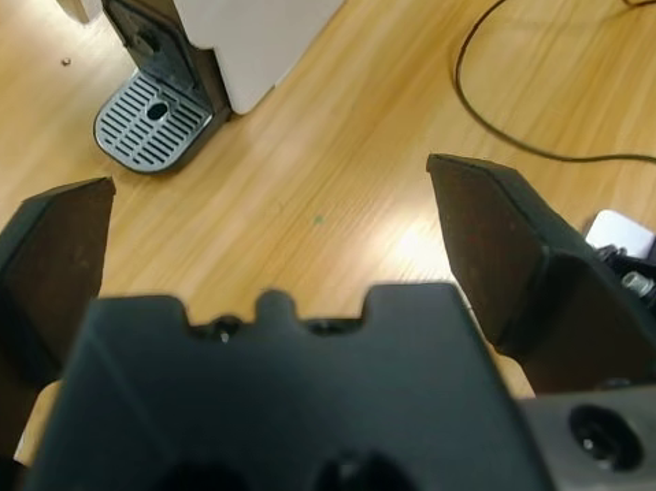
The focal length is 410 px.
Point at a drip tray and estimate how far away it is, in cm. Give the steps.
Position in the image: (149, 125)
Endpoints: (123, 164), (172, 90)
Size in the image = sqrt((172 - 123)^2 + (164 - 90)^2) = 89 px
Actual size: about 7.4 cm
Distance = focal length * actual size / size in the image = 410 * 7.4 / 89 = 34.1 cm
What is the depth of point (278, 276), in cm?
31.0
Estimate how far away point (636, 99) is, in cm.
33.5
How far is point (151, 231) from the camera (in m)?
0.33
